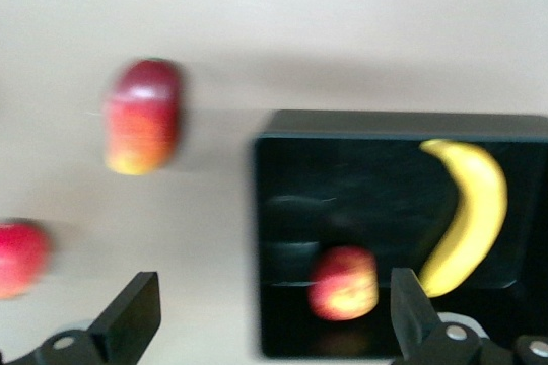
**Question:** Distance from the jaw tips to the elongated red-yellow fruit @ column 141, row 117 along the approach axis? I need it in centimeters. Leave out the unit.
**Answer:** 19.7

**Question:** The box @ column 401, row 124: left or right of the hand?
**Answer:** right

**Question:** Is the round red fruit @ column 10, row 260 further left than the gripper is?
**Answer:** Yes

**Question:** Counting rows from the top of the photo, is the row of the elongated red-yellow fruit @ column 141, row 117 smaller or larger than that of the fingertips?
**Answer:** Smaller

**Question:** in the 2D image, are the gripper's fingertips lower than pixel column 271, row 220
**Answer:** Yes

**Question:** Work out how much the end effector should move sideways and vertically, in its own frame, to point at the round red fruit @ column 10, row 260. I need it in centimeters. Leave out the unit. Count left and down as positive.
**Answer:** [29.2, 9.3]

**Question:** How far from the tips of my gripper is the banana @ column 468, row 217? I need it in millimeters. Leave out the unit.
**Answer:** 296

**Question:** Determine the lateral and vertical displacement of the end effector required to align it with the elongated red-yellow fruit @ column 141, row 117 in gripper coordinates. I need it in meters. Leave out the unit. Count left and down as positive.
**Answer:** [0.136, -0.057]

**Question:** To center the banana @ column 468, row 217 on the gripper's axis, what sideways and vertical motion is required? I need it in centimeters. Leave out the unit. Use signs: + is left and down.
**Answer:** [-17.9, 4.7]

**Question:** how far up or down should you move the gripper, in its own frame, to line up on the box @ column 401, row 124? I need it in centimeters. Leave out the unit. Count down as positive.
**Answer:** -5.0

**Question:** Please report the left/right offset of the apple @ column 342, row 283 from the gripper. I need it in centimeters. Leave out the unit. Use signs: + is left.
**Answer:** -5.1

